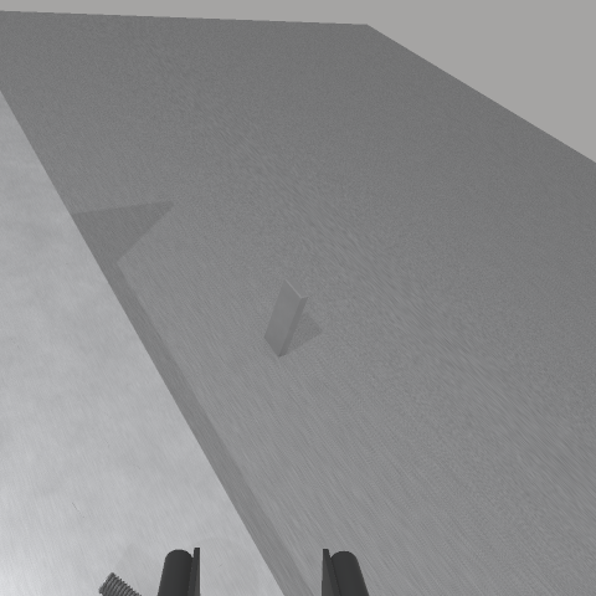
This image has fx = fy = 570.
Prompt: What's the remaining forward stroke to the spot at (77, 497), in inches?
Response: 14.7

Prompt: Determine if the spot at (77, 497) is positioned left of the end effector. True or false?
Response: true

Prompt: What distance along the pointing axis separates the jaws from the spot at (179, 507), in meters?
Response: 0.386

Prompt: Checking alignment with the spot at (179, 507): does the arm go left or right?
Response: left

